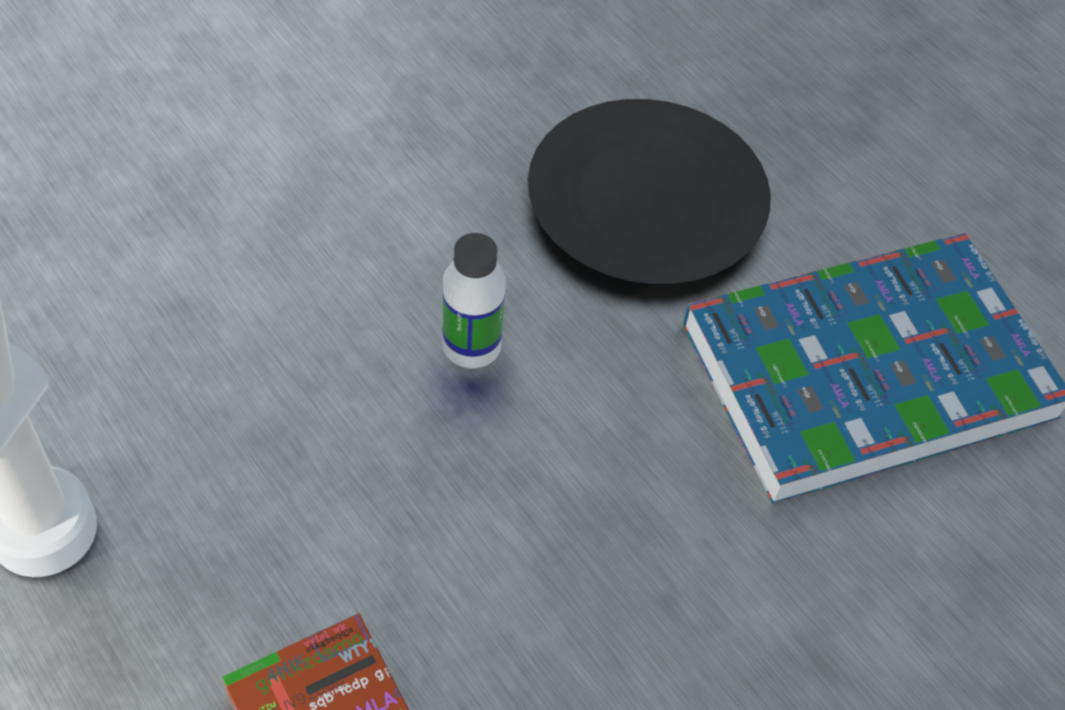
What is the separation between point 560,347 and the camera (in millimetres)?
1071

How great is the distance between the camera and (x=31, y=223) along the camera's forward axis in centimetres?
110.9

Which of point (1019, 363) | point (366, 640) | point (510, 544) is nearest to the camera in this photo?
point (366, 640)

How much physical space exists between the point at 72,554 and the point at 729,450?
45.9cm

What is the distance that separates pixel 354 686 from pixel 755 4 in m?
0.744

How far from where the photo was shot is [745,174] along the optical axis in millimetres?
1165

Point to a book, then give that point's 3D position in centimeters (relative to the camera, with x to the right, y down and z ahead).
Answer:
(872, 365), at (25.0, 0.8, 104.4)

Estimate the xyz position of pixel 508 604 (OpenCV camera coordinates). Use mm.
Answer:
(-16, 167, 950)

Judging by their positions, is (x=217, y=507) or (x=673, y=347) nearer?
(x=217, y=507)

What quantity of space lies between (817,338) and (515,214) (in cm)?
26.2

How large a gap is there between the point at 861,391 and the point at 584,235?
0.249 meters

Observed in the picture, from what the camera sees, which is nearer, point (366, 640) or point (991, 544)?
point (366, 640)

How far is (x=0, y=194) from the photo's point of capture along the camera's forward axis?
1.123 metres

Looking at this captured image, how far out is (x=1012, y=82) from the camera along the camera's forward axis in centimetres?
126.3

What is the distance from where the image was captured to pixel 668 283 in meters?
1.093

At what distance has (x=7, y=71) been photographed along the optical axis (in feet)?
3.935

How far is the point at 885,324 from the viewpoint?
1066mm

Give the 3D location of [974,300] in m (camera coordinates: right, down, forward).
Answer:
(0.338, -0.042, 1.084)
